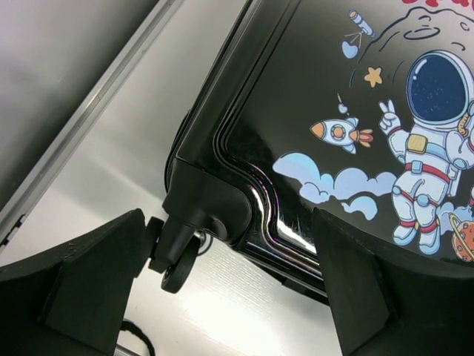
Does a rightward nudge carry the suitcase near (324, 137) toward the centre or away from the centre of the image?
away from the centre
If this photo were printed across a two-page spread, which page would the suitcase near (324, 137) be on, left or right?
right
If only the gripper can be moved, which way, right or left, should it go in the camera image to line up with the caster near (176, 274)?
left
